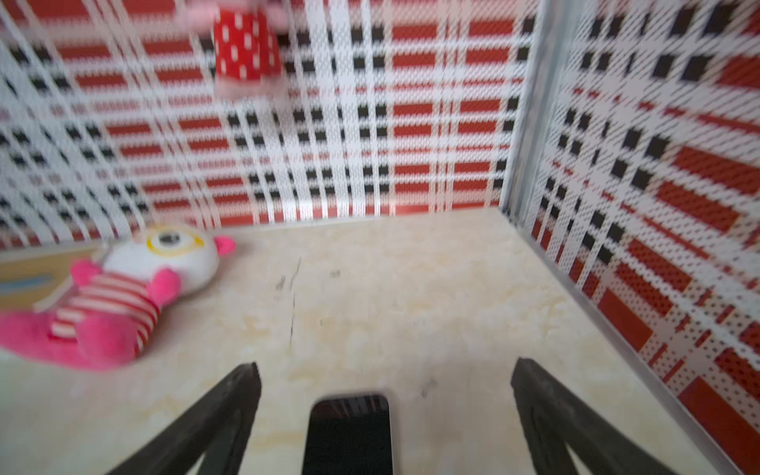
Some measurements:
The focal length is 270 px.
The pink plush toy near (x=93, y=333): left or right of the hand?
left
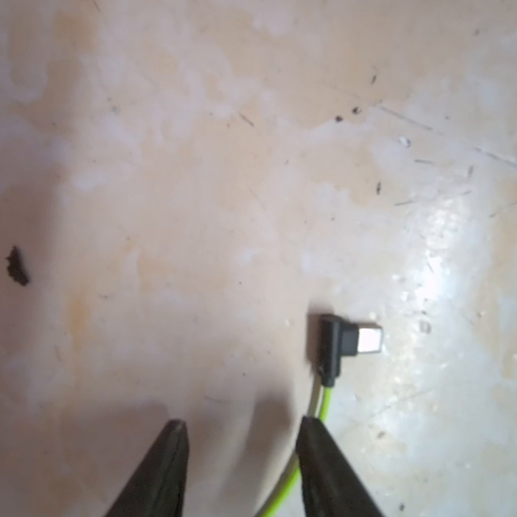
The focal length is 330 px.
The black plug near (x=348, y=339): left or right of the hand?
right
